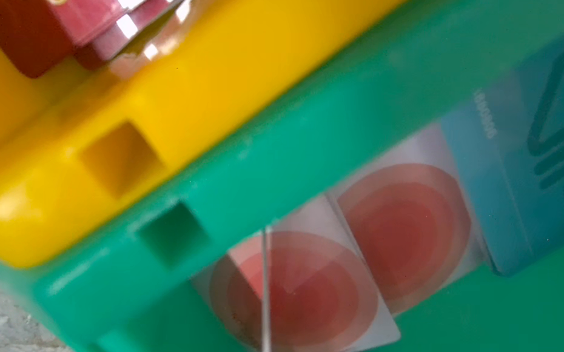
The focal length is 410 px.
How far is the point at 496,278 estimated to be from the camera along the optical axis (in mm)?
141

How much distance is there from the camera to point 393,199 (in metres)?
0.129

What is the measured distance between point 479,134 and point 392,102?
81mm

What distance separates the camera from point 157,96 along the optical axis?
4.1 centimetres

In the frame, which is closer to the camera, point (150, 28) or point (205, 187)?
point (205, 187)

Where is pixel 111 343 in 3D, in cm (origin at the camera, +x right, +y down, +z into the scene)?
(-3.9, 3.5, 9.0)

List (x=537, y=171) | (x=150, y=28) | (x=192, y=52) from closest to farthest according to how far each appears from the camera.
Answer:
(x=192, y=52) < (x=150, y=28) < (x=537, y=171)

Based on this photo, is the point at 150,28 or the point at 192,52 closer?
the point at 192,52

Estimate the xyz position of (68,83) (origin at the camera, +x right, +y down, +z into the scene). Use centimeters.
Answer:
(-5.6, -2.3, 10.3)

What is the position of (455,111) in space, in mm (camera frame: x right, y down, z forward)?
(45, -16, 110)

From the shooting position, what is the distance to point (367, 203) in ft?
0.420

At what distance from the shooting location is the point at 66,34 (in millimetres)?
95

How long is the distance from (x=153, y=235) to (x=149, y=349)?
62 mm

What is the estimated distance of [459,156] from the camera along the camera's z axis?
4.56 inches

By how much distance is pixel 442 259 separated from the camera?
5.59 inches

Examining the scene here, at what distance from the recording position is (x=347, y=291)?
0.129 meters

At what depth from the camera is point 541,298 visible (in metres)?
0.130

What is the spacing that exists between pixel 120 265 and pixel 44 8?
7.6 cm

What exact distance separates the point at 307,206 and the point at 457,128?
4.5 cm

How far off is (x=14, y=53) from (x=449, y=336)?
5.79 inches

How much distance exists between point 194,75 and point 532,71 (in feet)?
0.340

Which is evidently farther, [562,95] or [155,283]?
[562,95]

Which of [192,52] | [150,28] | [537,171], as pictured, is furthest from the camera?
[537,171]
